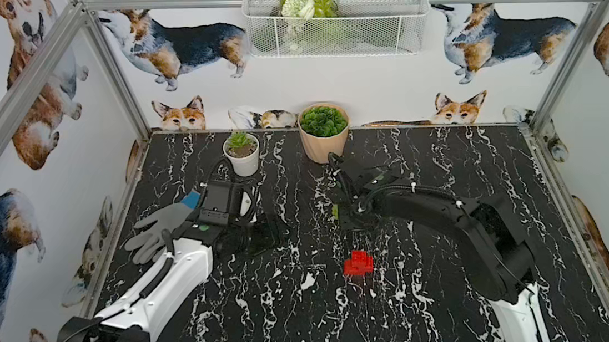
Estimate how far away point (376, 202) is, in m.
0.757
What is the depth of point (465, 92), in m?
1.208
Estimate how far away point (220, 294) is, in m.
0.917
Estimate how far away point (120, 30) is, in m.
1.021
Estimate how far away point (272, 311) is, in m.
0.893
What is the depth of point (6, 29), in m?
0.735
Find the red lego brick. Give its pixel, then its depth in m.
(360, 263), 0.912 m
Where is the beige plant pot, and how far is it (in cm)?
(323, 126), 109.2 cm
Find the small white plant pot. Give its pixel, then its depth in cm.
(243, 148), 109.2 cm
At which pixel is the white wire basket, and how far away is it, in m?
(282, 20), 0.860 m
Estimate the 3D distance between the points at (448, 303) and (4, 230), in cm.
86.1
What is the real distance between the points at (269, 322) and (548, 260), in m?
0.656
